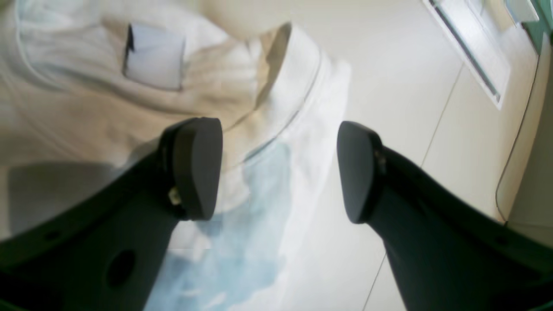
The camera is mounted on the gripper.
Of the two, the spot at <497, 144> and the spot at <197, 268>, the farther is the spot at <497, 144>.
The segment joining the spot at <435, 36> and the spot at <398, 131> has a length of 16.2 centimetres.
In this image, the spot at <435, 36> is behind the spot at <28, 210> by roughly 18.9 centimetres.
